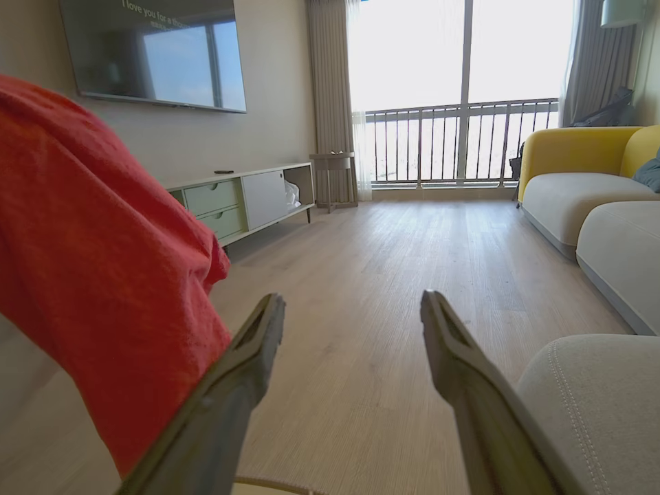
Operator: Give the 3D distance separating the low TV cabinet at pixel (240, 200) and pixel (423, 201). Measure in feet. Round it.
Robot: 7
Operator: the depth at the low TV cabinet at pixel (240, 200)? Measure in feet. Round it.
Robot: 6
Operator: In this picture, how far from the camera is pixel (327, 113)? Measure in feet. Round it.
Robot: 11
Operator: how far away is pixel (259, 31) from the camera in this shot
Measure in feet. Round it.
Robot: 9
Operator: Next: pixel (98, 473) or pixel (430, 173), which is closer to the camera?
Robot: pixel (98, 473)
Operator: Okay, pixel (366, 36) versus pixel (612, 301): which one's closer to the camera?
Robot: pixel (612, 301)
